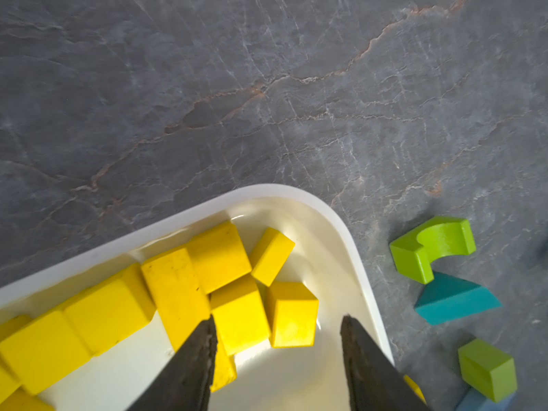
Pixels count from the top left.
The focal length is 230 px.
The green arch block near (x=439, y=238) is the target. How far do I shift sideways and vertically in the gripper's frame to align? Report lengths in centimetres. 14.3 cm to the right, then 2.9 cm down
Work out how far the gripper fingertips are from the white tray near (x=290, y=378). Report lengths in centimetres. 11.5 cm
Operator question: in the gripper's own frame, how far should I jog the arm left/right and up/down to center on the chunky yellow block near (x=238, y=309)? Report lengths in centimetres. 2.2 cm to the left, then 2.9 cm down
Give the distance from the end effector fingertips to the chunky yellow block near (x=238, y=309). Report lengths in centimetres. 5.0 cm
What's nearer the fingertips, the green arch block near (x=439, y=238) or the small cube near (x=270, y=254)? the small cube
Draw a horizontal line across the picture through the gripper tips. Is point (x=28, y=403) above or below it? below
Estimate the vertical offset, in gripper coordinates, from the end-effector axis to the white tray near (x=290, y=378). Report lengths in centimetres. 10.8 cm down
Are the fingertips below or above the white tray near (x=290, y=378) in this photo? above
